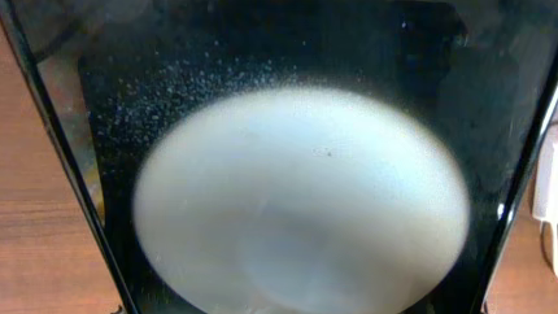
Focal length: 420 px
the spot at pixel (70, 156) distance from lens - 6.6 centimeters
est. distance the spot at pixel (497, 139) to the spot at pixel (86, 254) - 38.9 centimeters
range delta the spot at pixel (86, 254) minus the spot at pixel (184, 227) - 30.8 centimeters
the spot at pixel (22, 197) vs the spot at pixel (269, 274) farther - The spot at pixel (22, 197)
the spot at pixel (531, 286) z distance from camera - 56.9 centimeters
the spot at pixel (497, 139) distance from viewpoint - 6.1 centimeters
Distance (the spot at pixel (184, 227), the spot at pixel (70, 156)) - 2.1 centimeters
